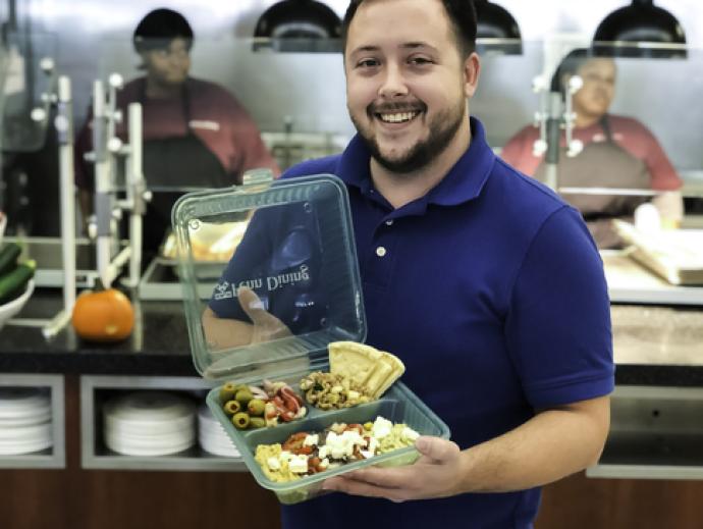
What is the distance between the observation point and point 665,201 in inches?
110

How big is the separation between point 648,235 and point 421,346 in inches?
60.7

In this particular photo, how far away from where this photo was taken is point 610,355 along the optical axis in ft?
4.59

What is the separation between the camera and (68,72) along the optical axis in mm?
3939

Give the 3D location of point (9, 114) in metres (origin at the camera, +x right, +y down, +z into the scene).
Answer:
(-1.03, -0.45, 3.12)

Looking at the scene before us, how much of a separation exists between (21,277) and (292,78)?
0.94 metres

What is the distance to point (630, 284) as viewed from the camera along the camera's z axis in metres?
2.65

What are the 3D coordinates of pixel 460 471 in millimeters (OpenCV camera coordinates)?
(133, 254, 1272)

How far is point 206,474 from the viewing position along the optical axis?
7.70 ft

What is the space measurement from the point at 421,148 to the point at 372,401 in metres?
0.36

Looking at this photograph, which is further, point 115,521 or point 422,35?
point 115,521

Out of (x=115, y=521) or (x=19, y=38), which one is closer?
(x=115, y=521)

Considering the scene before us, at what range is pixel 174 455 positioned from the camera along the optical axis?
234cm

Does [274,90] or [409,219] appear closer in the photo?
[409,219]

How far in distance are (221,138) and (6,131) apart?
73cm

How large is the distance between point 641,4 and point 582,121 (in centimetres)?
39

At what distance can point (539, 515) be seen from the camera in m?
2.35

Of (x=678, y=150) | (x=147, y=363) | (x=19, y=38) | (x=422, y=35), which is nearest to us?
(x=422, y=35)

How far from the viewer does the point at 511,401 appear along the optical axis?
4.74ft

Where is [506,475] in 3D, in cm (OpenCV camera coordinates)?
(20, 27, 134)

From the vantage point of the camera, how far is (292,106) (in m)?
2.89

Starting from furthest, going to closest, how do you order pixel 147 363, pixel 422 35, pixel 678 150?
pixel 678 150, pixel 147 363, pixel 422 35

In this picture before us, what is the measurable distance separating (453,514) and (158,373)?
0.98 metres
